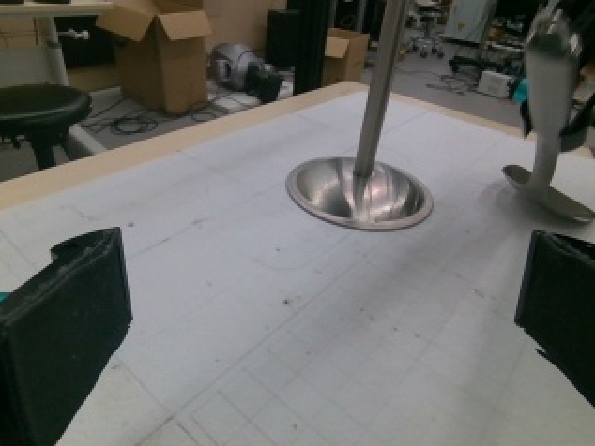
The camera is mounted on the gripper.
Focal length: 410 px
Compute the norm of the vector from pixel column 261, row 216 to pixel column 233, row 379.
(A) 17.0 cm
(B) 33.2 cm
A
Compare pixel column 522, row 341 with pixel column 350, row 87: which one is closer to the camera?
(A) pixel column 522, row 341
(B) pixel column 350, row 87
A
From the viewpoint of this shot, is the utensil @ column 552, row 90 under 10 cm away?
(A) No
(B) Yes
A
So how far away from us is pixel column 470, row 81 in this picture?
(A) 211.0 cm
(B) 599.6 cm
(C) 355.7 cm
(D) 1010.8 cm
C
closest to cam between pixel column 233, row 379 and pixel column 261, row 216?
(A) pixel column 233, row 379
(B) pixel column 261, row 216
A
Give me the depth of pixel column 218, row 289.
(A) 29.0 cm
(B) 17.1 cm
A
